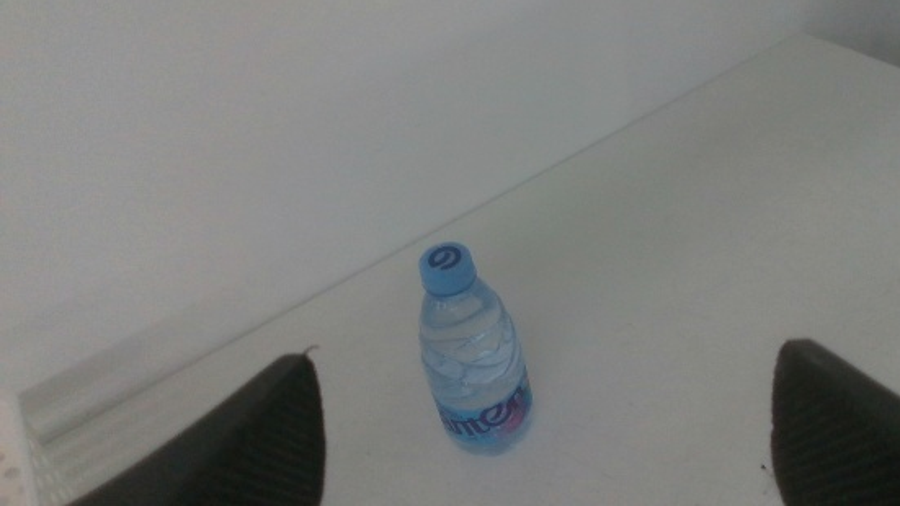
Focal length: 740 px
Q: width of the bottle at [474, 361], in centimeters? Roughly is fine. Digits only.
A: 6
